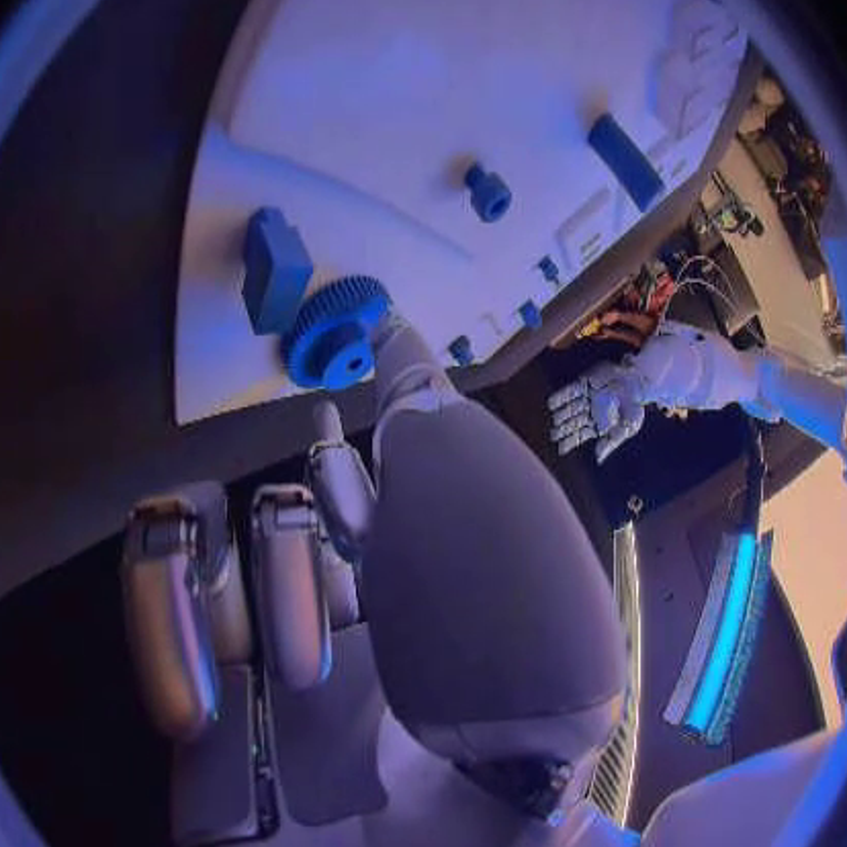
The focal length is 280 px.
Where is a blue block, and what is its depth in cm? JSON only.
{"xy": [271, 264], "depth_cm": 5.7}
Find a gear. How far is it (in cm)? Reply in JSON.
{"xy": [338, 334], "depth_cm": 11.6}
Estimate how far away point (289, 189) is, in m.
0.060
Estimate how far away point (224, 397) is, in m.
0.123
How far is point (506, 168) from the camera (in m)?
0.082
